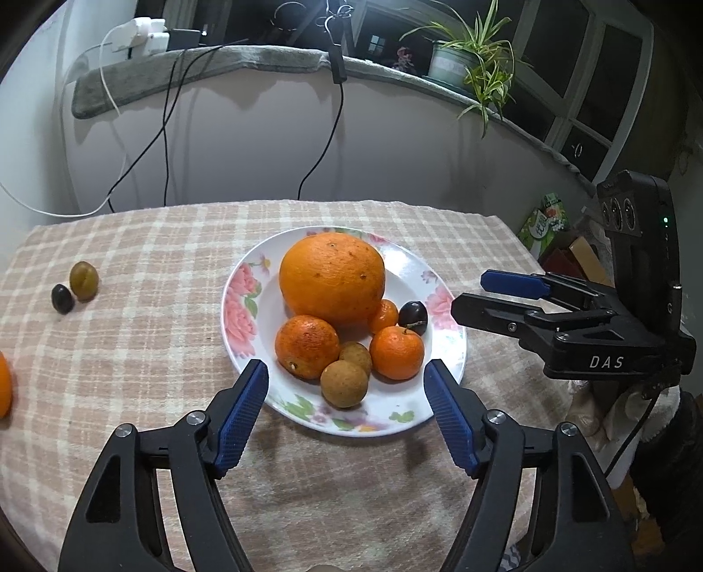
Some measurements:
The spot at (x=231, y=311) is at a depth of 16.4 centimeters.
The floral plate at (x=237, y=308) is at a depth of 16.9 centimeters.
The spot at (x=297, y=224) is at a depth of 29.3 centimeters.
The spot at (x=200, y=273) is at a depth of 21.6 centimeters.
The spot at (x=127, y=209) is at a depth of 37.5 centimeters.
